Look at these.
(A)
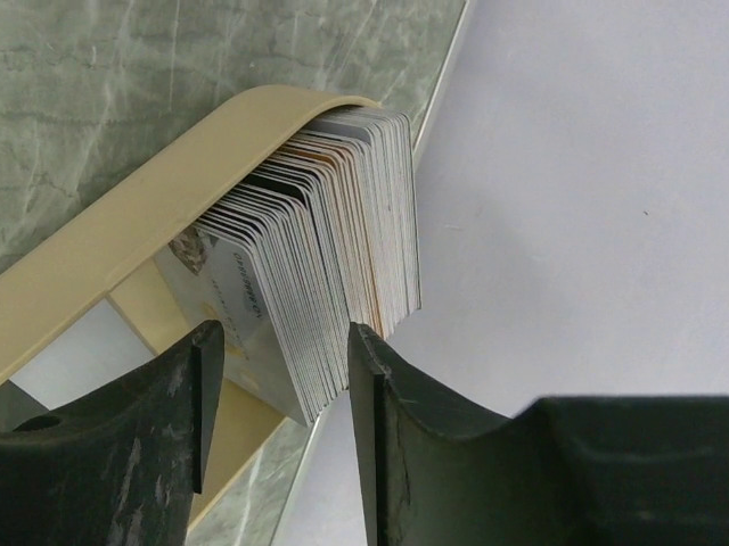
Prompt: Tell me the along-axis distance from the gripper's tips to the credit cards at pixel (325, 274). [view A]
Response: 1.0 cm

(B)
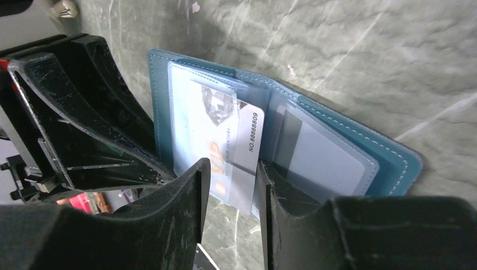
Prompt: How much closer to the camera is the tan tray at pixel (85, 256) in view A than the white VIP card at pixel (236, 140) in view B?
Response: 2.8 cm

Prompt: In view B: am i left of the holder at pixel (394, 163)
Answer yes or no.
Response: yes

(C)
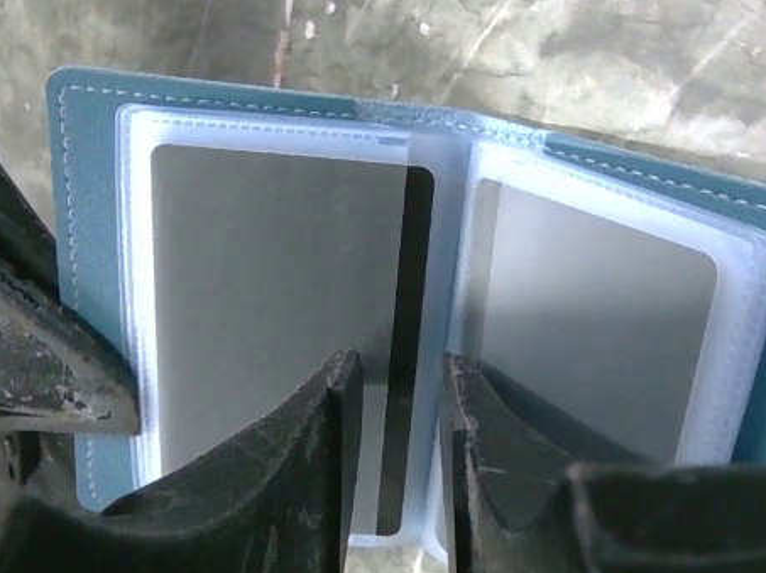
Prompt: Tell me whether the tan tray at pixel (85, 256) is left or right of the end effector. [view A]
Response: left

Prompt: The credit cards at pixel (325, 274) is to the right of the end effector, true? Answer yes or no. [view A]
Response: yes

